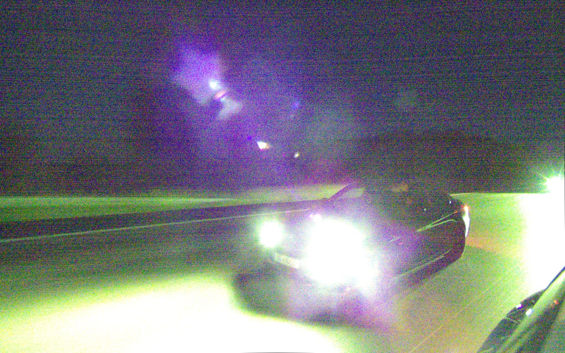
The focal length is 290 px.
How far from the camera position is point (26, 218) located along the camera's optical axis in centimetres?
940

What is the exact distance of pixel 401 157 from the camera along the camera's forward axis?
3147 inches

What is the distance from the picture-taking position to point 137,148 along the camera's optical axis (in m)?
25.1

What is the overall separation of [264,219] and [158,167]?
19.9m

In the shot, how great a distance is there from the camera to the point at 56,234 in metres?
7.11

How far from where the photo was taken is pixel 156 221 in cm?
902

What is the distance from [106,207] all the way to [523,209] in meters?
17.5

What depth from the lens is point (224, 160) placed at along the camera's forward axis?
1485 inches

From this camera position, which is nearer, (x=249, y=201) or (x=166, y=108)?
(x=249, y=201)

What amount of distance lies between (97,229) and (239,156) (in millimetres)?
29958

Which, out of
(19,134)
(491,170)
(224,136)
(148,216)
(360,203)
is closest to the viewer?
(360,203)

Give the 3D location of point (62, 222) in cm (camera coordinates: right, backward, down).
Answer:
(-650, -877, 143)

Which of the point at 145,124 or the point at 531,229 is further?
the point at 145,124

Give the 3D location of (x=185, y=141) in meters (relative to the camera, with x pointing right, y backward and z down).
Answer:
(-8.96, -28.10, -2.90)

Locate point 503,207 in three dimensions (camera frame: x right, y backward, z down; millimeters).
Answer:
(10656, -13853, 1552)

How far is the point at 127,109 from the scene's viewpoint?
88.2 feet

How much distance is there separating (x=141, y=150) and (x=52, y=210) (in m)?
16.2

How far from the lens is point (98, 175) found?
24.4 meters

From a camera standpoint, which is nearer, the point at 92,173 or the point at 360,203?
the point at 360,203

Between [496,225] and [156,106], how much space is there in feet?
83.7

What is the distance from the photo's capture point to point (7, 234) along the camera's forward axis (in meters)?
6.97

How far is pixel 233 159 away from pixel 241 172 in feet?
10.6

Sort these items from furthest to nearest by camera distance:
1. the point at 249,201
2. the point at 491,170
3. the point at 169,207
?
the point at 491,170, the point at 249,201, the point at 169,207
